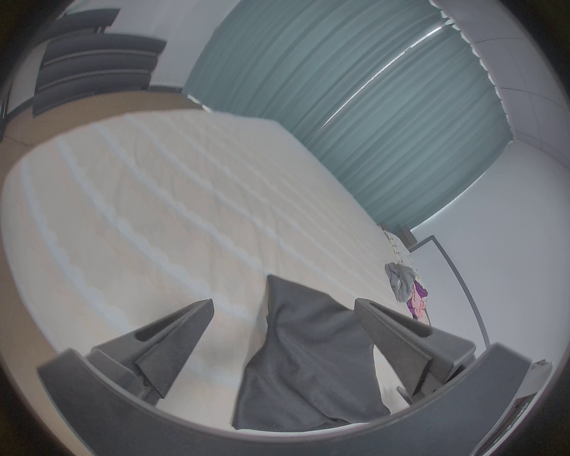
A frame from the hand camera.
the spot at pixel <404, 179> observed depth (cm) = 138
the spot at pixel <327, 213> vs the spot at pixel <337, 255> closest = spot at pixel <337, 255>
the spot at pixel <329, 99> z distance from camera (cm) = 114
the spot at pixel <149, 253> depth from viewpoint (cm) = 13
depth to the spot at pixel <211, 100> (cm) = 133
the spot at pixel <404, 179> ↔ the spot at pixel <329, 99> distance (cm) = 113
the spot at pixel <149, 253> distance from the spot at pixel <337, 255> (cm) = 41
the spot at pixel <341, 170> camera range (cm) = 152
